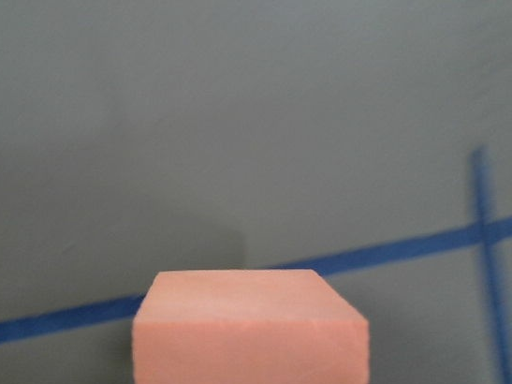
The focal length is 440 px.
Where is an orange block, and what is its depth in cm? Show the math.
Location: (232, 329)
Edge pixels: (133, 329), (368, 329)
Apparent span = 368 - 133 = 235 px
Actual span: about 6.0 cm
Distance from the camera = focal length * actual span / apparent span = 440 * 6.0 / 235 = 11.2 cm
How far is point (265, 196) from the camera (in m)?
0.193
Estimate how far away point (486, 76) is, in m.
0.197
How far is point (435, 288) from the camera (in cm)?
19.5
